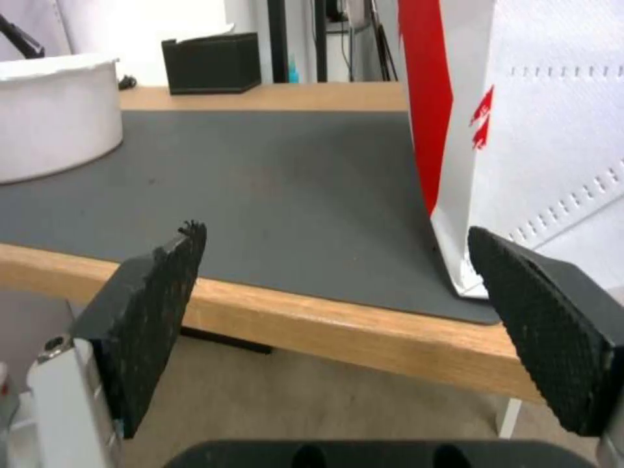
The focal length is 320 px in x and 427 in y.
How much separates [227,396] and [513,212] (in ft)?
3.668

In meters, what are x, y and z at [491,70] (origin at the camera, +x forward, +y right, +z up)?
(0.181, 0.102, 0.069)

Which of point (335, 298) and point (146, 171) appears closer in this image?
point (335, 298)

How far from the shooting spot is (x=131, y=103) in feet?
2.525

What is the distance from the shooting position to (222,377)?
1.189m

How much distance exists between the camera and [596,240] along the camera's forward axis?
195 mm

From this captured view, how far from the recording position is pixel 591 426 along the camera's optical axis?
0.247 ft

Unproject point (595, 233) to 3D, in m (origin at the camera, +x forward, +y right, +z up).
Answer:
(0.194, 0.173, 0.000)

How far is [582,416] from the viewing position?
0.249 feet

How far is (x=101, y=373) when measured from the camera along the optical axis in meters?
0.075

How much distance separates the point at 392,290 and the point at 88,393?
18.9 cm

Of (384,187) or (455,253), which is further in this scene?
(384,187)

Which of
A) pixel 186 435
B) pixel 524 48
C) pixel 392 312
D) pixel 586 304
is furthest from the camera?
pixel 186 435

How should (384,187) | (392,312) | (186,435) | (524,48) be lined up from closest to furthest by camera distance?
(524,48) → (392,312) → (384,187) → (186,435)

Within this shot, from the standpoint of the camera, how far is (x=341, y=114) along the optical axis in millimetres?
559

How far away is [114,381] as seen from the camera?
0.076 metres

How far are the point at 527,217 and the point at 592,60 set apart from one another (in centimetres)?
7.1

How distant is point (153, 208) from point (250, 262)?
0.149m

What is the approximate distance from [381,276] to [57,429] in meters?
0.201

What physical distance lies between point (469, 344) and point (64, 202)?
1.413ft

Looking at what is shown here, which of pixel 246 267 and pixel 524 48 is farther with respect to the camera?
pixel 246 267

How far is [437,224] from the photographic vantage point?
0.240 meters

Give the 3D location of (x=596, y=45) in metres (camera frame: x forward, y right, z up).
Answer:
(0.165, 0.147, 0.073)
